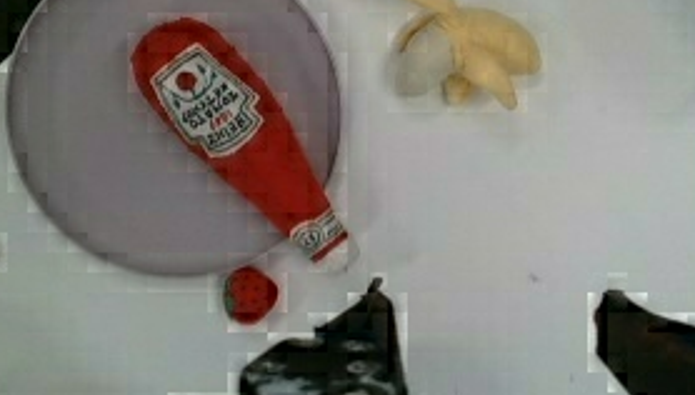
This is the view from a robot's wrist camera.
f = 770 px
<question>Length of the straight line joining pixel x=333, y=16 and the small red ball seen at x=251, y=293, in inches?</question>
<answer>8.4</answer>
<question>What distance separates pixel x=573, y=226 from the camera, in inches?</question>
<answer>22.4</answer>
<question>Find the distance between the white table seen at x=506, y=203 and pixel x=616, y=233. (Unit: inches)</question>
<answer>3.3</answer>
<question>At which pixel can you see a peeled banana, and how far away, in inches?</question>
<answer>x=463, y=53, 21.7 inches</answer>
